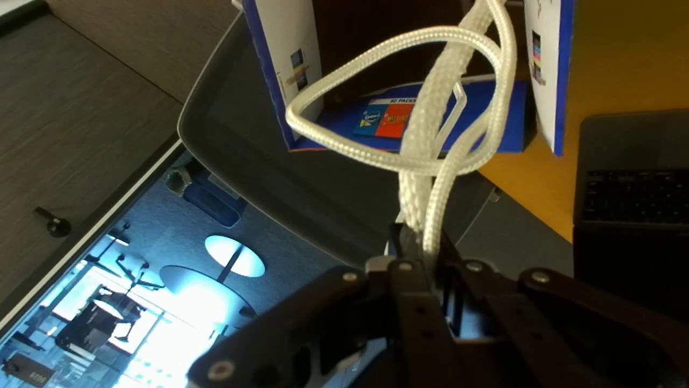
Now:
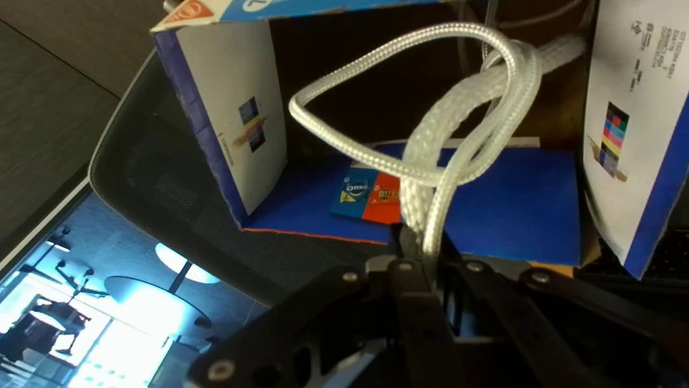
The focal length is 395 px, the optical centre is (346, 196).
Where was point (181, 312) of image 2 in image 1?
[227, 302]
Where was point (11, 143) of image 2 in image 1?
[88, 139]
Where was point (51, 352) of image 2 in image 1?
[110, 339]
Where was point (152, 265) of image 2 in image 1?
[201, 258]
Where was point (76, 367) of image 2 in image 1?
[132, 355]
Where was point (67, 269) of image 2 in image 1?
[126, 262]
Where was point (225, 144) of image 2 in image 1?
[281, 81]
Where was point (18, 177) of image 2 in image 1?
[93, 168]
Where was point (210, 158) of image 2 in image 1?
[271, 89]
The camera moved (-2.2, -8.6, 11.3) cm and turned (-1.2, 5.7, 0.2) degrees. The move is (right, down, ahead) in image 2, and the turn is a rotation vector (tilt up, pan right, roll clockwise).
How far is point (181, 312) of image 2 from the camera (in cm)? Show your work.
In image 1: (227, 302)
Lens distortion: small
Corrected for the turn = (227, 302) rotated by (1.2, -5.7, -0.2) degrees = (184, 297)
Parallax in y = 297 - 312 = -15 px
Pixels from centre = 297 - 196 = 101 px
Depth = (focal length * move down - pixels from centre * move ahead) / parallax = (395 * (-8.6) - 101 * 11.3) / (-15) = (-3397 - 1141.3) / (-15) = -4538.3 / (-15) = 302.6 cm
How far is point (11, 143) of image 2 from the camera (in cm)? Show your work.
In image 1: (88, 139)
Lens distortion: small
Corrected for the turn = (88, 139) rotated by (1.2, -5.7, -0.2) degrees = (27, 127)
Parallax in x = 27 - 11 = 16 px
Pixels from centre = 27 - 346 = -319 px
Depth = (focal length * move right - pixels from centre * move ahead) / parallax = (395 * (-2.2) - (-319) * 11.3) / 16 = (-869 - (-3604.7)) / 16 = 2735.7 / 16 = 171.0 cm
